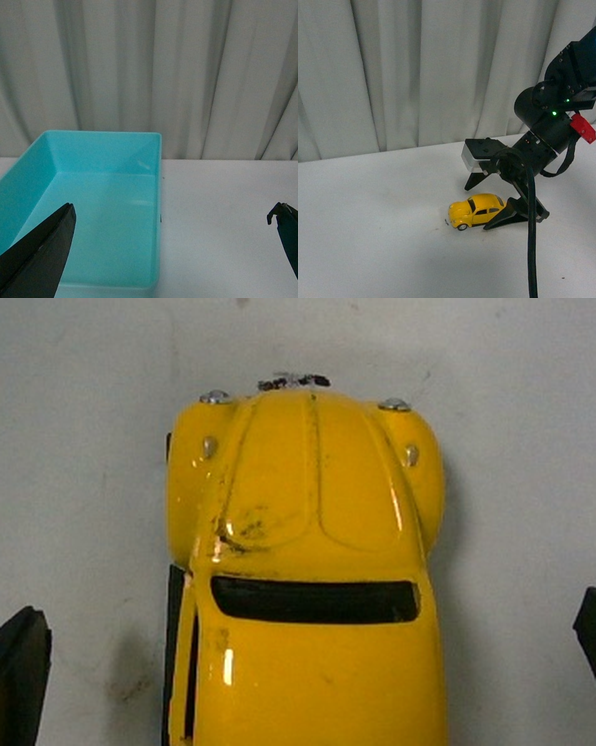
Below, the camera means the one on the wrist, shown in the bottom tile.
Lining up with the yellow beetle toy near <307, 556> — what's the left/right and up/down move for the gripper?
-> Right: 0.3 cm, then up: 0.9 cm.
